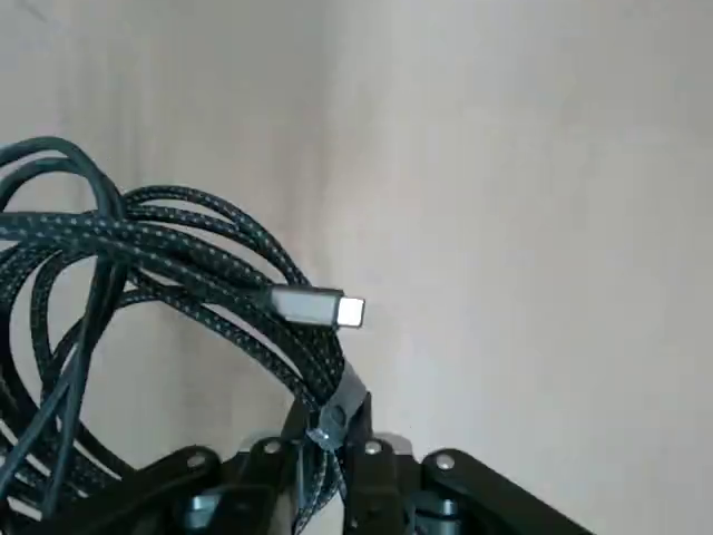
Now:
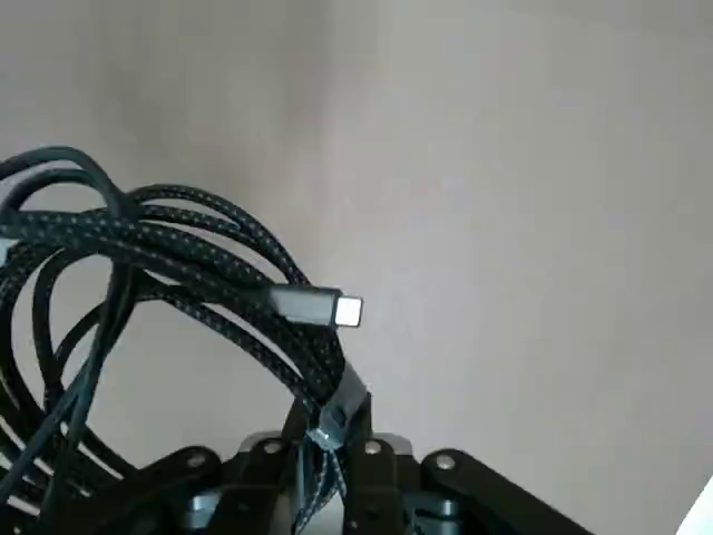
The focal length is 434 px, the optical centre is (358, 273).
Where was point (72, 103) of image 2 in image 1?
hidden
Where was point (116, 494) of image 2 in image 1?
on the gripper
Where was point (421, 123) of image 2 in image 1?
[426, 220]
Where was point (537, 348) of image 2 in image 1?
[573, 457]
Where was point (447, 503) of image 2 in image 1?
on the gripper
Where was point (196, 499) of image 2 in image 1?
on the gripper
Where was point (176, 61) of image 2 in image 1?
[157, 170]
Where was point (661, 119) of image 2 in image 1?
[686, 204]
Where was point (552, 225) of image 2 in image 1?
[578, 321]
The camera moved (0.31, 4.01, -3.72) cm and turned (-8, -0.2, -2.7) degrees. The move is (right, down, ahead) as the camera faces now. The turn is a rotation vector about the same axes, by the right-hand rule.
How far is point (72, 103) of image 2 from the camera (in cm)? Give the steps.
In image 1: hidden, so can't triangulate
Depth by eye ≈ 32.7 cm
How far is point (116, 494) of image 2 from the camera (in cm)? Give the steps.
In image 1: it moves with the camera, so can't triangulate
Depth by eye ≈ 9.1 cm
